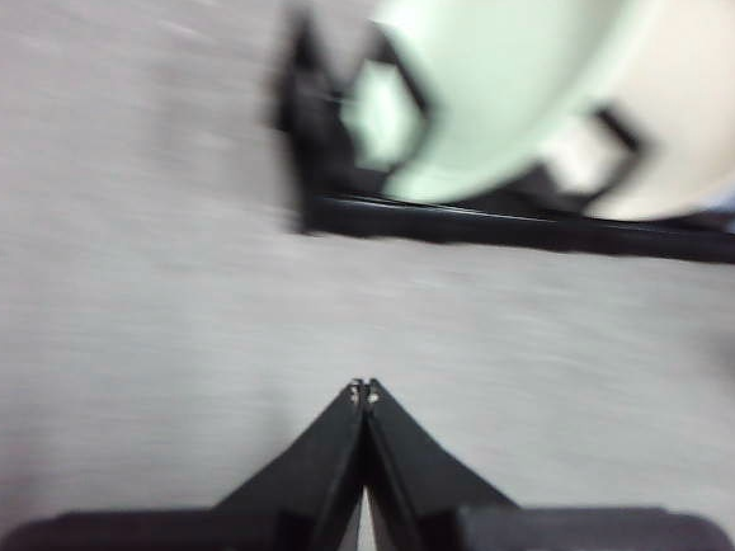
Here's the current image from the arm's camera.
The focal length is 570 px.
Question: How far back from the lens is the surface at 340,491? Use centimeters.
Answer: 9.4 centimeters

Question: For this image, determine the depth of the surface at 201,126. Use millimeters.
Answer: 345 millimeters

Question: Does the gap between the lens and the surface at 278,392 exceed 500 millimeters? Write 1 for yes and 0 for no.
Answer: 0

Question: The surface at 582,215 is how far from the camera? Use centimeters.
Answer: 35.7 centimeters

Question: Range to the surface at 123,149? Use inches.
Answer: 12.1 inches

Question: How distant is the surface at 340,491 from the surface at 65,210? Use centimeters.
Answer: 22.3 centimeters

